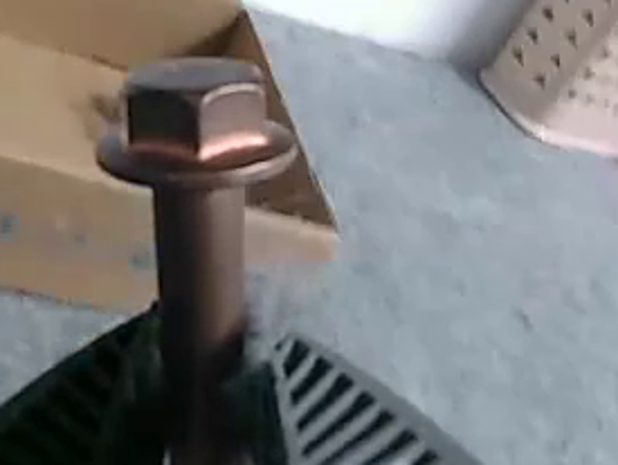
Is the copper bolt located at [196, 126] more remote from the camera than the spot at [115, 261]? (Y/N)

N

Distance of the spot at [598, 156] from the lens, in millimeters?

about 636 mm

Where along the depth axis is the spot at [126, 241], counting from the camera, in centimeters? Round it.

about 30 cm

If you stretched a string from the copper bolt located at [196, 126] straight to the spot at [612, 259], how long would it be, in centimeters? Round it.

about 49 cm

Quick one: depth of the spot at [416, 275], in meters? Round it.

about 0.44 m

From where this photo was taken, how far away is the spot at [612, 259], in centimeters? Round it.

about 56 cm

